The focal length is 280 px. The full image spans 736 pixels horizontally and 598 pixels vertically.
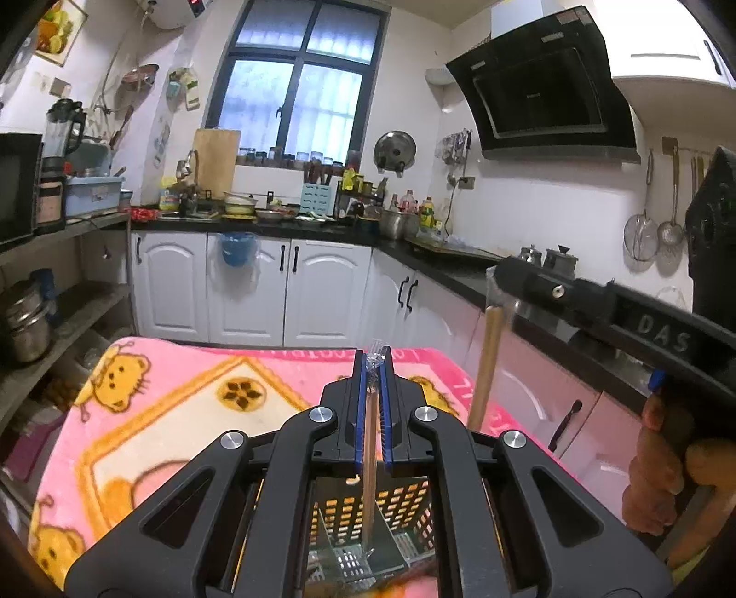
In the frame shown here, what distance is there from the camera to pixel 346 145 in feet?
6.007

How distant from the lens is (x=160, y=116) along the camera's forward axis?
3.616ft

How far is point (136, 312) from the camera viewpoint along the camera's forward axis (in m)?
1.115

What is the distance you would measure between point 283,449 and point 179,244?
138.4cm

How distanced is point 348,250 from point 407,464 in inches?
53.21

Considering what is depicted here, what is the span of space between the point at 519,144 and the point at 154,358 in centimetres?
152.0

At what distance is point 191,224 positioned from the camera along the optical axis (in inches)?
43.48

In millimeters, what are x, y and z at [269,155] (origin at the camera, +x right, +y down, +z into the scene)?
(-651, -909, 1642)

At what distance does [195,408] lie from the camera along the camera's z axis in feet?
1.196

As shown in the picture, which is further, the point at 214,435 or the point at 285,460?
the point at 214,435

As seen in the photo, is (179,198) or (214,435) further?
(179,198)

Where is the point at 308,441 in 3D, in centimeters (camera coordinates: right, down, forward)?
(-1.6, 4.0, 6.8)

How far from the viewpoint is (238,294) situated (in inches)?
50.74

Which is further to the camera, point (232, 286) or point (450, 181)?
point (450, 181)

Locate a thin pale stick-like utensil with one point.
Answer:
(369, 460)

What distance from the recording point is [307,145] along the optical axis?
1.742 metres

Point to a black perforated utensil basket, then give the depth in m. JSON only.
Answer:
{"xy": [407, 502], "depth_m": 0.215}

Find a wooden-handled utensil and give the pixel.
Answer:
(485,364)

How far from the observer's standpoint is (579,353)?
1.287ft

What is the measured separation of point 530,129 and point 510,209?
430 mm
